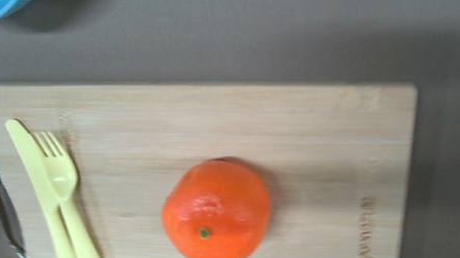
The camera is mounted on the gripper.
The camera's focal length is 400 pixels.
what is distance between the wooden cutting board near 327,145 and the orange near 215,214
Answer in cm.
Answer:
9.6 centimeters
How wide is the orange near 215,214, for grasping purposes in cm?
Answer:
7.0 centimeters
